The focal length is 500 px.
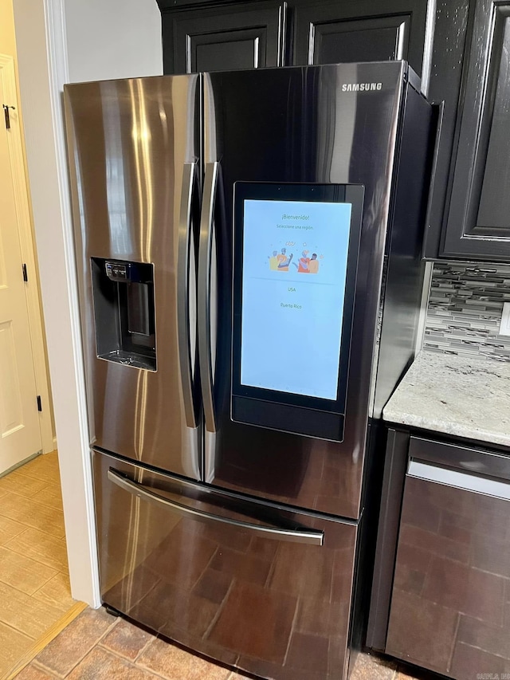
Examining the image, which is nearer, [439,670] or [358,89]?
[358,89]

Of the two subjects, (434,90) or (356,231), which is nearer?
(356,231)

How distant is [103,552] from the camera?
5.93ft

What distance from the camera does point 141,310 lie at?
1579 millimetres

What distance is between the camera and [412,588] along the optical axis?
4.98ft

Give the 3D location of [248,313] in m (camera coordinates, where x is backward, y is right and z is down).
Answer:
(-1.32, -0.02, -0.07)

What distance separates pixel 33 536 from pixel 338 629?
1.51 m

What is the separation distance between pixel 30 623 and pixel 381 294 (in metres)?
1.74

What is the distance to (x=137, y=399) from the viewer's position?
154cm

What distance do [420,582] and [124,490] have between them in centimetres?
98

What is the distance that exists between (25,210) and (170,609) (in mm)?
2065

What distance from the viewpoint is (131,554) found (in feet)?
5.67

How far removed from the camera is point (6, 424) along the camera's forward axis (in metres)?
2.71

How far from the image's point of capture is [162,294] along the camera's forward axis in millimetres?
1403

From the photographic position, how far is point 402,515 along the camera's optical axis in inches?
57.7

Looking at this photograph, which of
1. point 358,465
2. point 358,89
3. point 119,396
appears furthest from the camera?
point 119,396

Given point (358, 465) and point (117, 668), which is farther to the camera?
point (117, 668)

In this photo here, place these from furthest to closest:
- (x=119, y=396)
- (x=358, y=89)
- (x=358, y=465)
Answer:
(x=119, y=396) → (x=358, y=465) → (x=358, y=89)

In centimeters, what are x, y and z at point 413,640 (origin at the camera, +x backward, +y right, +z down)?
(-156, 50, 94)

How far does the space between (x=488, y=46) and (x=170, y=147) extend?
0.90 metres

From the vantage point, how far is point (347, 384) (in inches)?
49.7

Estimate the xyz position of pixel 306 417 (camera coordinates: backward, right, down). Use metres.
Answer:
(-1.33, 0.14, 0.21)

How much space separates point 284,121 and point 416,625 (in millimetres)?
1512
